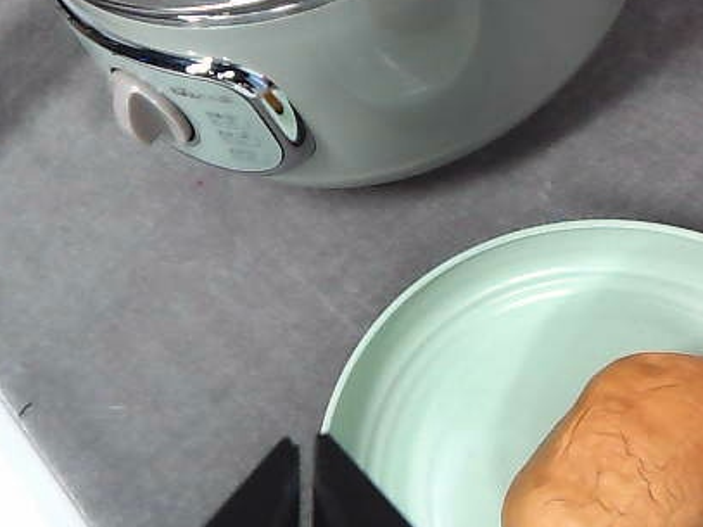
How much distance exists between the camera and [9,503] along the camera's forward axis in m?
0.356

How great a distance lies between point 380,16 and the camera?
0.249 m

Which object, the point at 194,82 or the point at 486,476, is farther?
the point at 486,476

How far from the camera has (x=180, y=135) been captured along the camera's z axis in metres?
0.310

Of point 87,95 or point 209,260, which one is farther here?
point 87,95

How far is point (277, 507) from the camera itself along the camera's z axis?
9.9 centimetres

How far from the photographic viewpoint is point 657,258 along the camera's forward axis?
30.0cm

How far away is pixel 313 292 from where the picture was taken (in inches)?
13.93

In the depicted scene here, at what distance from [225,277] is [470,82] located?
150mm

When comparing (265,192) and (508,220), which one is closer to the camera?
(508,220)

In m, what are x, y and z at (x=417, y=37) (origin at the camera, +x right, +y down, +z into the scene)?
(0.021, -0.074, 0.260)

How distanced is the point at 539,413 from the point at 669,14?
7.33 inches

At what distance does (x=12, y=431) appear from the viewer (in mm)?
370

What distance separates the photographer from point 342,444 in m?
0.304

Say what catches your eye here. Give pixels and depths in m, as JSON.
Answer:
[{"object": "pale green steamer", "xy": [392, 52], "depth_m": 0.264}, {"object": "pale green plate", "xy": [496, 365], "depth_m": 0.313}, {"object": "orange-brown potato", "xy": [629, 470], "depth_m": 0.237}]

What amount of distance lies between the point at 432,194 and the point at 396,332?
75 mm

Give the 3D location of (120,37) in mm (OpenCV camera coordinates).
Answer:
(-84, -82, 281)

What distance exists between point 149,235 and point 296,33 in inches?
6.88
